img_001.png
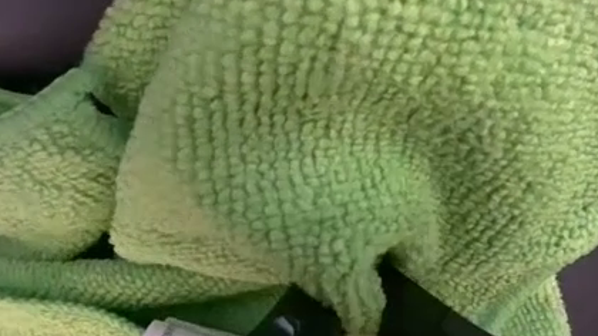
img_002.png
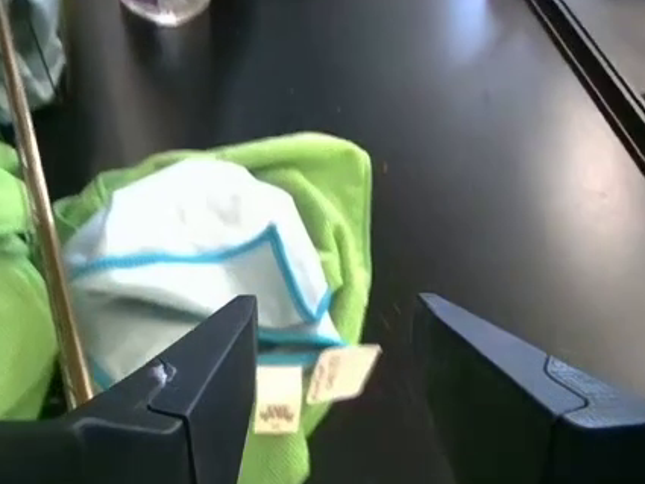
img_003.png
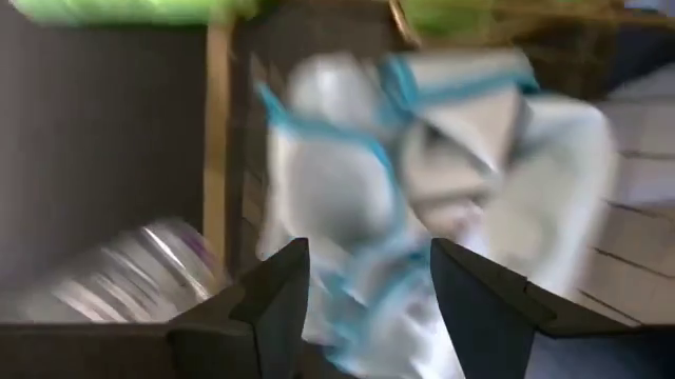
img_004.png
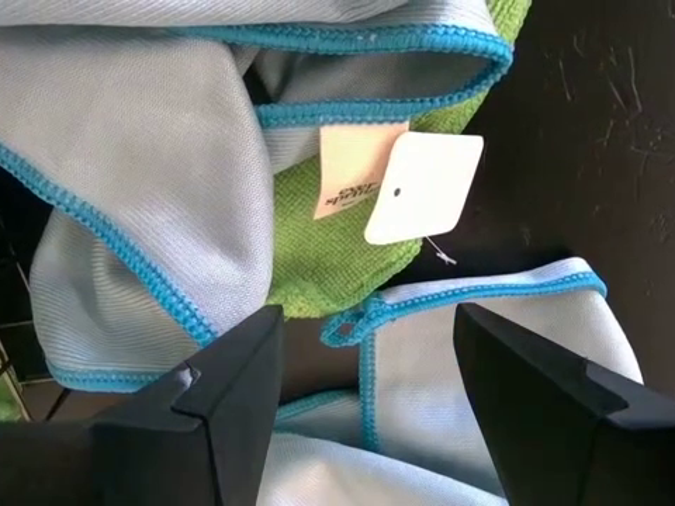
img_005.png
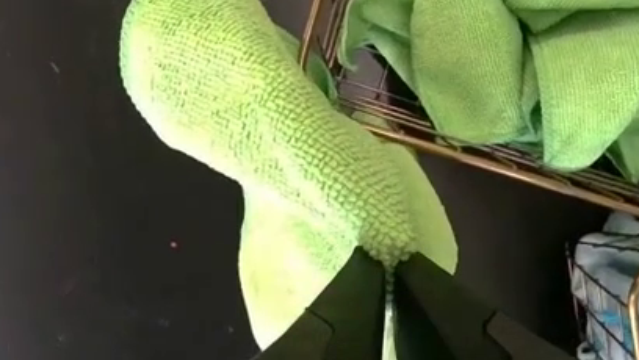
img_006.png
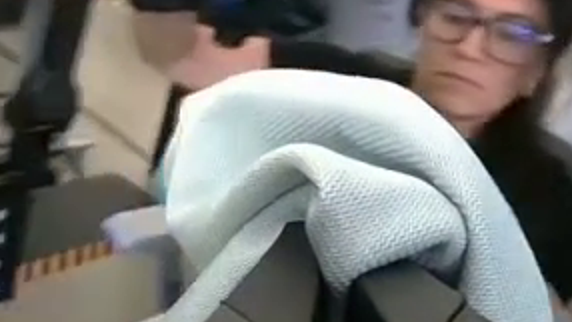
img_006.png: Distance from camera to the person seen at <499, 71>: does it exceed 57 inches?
no
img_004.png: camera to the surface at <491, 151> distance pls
approx. 6.3 inches
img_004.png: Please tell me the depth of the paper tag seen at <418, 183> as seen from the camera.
approx. 5.5 inches
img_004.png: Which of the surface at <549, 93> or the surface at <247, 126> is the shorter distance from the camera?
the surface at <247, 126>
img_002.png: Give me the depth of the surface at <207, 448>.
approx. 2.6 inches
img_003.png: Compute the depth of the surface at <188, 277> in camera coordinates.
approx. 10.1 inches
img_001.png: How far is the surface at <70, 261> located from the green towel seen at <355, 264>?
approx. 3.2 inches
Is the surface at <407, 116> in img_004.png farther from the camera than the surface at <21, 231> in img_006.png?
no
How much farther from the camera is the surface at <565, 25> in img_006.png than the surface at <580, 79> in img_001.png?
30.0 inches
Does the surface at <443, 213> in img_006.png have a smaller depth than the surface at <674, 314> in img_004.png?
yes
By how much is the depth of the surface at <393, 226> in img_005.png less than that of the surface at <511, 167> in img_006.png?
30.6 inches
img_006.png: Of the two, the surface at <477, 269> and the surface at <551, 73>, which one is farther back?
the surface at <551, 73>
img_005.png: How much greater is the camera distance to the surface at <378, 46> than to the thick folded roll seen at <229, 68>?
approx. 8.1 inches
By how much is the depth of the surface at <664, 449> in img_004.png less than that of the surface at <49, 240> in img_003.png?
8.9 inches
